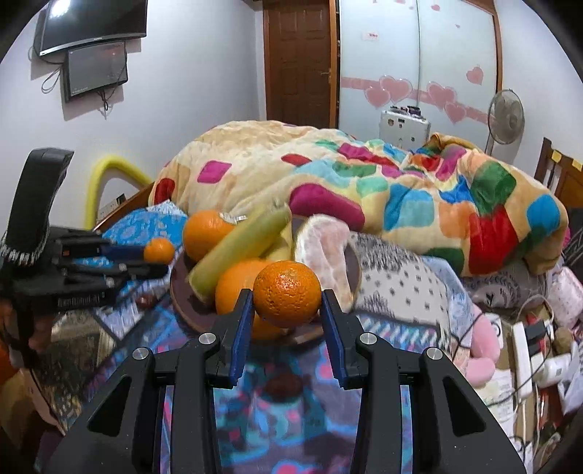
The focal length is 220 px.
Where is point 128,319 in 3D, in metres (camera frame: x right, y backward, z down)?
(-0.163, -0.183, 0.080)

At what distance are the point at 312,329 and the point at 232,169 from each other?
0.501 meters

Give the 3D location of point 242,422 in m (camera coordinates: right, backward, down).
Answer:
(-0.030, -0.117, 0.125)

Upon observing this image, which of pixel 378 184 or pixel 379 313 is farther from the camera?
pixel 378 184

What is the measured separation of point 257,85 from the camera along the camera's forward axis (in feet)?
7.357

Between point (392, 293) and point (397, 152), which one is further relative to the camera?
point (397, 152)

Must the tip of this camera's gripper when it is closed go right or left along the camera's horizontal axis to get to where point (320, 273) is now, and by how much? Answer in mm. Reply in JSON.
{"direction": "right", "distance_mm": 27}

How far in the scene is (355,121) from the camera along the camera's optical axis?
66.46 inches

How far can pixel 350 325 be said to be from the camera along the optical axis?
0.271 feet

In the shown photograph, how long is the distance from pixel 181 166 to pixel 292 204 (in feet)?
1.459

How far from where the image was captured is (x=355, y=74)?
4.721 feet

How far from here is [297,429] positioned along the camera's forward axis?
0.114 meters

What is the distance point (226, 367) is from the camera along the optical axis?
0.062 meters

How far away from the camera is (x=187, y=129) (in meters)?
1.499

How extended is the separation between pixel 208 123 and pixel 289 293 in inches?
80.53

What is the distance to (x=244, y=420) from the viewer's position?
0.119 m

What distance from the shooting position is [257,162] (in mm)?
568

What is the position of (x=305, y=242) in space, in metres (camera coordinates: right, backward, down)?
(0.018, -0.197, 0.001)

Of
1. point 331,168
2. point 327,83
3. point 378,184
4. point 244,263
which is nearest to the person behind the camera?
point 244,263

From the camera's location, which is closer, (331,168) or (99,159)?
(331,168)

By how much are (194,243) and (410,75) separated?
2031 mm

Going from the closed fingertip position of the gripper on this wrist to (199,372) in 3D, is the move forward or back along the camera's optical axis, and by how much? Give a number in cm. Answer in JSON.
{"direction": "back", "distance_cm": 7.3}

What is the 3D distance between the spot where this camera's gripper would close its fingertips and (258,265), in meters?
0.045

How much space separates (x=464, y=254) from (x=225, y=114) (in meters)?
2.204

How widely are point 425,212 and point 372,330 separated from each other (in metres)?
0.361

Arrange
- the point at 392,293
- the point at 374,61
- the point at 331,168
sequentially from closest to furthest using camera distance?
the point at 392,293 → the point at 331,168 → the point at 374,61

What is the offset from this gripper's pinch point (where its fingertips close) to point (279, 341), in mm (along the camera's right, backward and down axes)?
(-5, -22, 35)
